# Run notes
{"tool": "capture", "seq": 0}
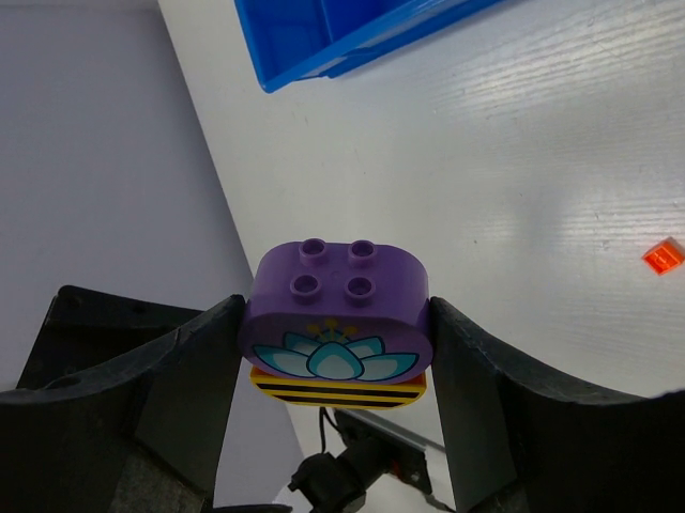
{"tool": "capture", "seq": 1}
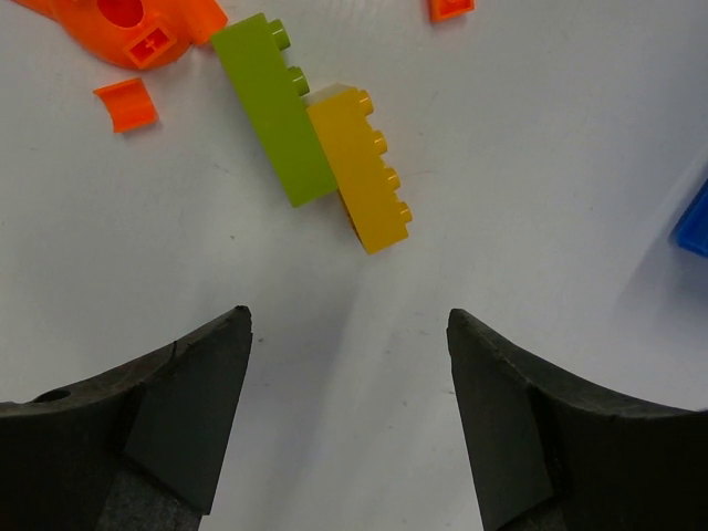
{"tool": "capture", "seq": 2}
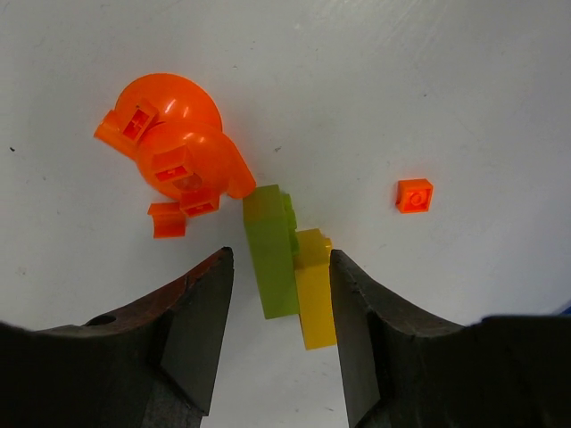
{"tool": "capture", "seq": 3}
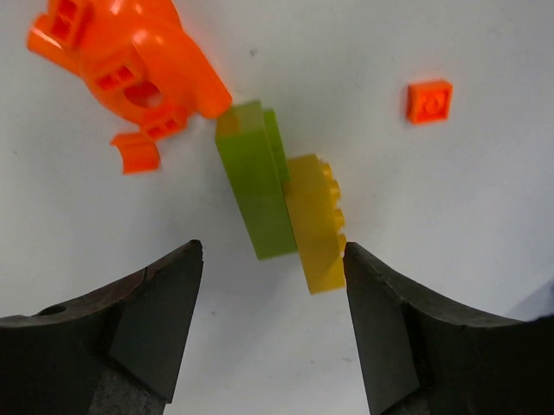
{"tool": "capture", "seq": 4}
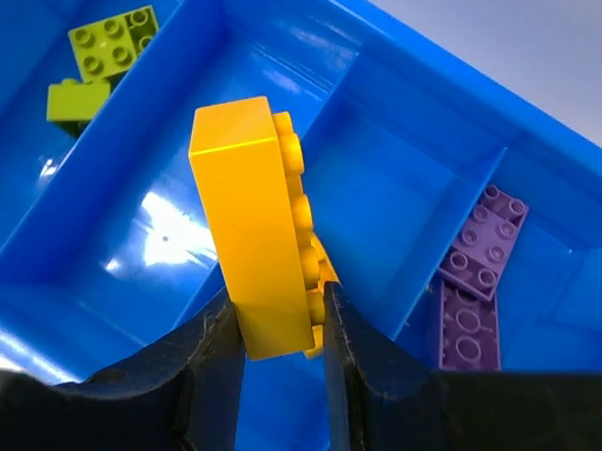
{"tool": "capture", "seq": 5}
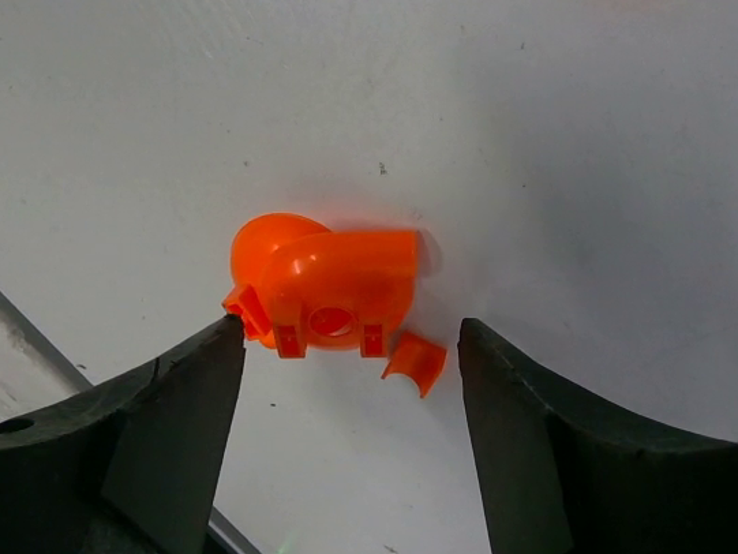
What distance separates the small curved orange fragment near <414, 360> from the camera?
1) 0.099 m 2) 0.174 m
2)
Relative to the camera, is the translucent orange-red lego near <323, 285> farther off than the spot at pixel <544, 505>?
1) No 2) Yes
2)
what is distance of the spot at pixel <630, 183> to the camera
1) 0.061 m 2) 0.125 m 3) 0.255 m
2)
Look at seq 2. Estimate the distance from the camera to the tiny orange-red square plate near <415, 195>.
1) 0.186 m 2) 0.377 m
1)
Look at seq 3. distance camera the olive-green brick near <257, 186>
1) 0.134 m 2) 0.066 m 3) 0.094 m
1)
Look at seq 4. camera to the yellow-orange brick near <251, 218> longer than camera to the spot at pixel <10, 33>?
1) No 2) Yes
1)
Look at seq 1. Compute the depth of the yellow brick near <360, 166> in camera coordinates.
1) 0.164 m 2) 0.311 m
1)
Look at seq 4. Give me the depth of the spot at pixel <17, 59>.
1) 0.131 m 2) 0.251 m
2)
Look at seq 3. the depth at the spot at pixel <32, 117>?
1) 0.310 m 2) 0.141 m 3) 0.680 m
2)
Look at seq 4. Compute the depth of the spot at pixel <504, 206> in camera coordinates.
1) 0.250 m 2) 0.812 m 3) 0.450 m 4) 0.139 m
1)
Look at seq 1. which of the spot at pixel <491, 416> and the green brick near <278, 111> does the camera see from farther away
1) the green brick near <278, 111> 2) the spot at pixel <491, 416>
1)
